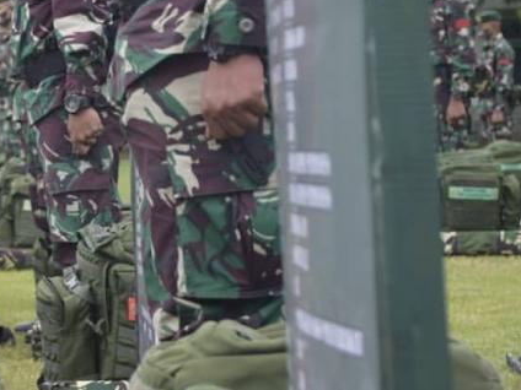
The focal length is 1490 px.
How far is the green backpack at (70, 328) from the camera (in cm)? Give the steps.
Edge pixels: (61, 275), (70, 381)
True span ≈ 38.0 cm
Span in the image = √((70 − 61)² + (381 − 275)²) = 106 px
Distance = focal length × true span / span in the image = 1490 × 38.0 / 106 = 534.2 cm
